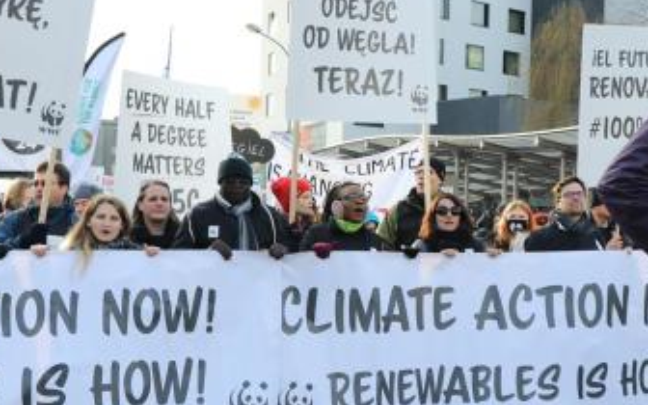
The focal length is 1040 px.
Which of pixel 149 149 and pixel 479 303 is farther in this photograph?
pixel 149 149

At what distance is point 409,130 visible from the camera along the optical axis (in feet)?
158

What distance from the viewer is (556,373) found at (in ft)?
20.7

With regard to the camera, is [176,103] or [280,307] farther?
[176,103]

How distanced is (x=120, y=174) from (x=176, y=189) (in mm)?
665

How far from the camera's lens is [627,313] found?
650 centimetres

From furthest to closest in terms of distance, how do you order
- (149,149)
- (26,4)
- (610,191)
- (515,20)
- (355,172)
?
1. (515,20)
2. (355,172)
3. (149,149)
4. (26,4)
5. (610,191)

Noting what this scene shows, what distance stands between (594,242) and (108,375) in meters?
3.37

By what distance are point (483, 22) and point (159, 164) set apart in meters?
48.1

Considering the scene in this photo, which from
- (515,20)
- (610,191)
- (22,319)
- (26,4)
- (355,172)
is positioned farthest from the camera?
(515,20)

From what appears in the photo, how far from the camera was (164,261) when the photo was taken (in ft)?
19.0

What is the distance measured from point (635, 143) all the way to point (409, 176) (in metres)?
12.3

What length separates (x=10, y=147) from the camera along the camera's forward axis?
11551 mm

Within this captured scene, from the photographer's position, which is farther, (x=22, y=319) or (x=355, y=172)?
(x=355, y=172)

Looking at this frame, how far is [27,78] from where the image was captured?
6521 millimetres

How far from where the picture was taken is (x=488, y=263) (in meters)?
6.28

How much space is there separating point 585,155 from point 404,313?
2711 millimetres

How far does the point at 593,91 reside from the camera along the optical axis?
320 inches

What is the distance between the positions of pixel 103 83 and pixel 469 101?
38.6 metres

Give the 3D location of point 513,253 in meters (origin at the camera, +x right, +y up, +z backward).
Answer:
(1.17, -0.32, -6.37)

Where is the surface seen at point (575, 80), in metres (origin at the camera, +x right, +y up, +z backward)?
(11.56, 5.62, -47.54)

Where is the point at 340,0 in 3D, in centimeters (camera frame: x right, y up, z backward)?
(12, 148, -768)

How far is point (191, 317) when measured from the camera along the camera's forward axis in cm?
578
